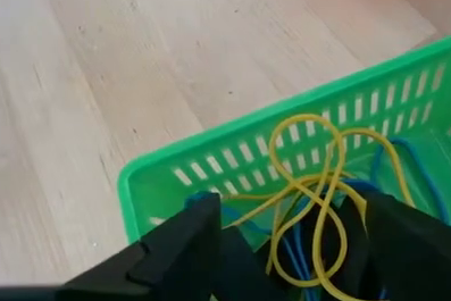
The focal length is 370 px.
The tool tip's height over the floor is 0.068 m.
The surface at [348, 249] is 0.021 m above the floor.
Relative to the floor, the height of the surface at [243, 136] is 0.051 m.
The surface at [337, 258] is 0.020 m above the floor.
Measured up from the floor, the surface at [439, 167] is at 0.000 m.
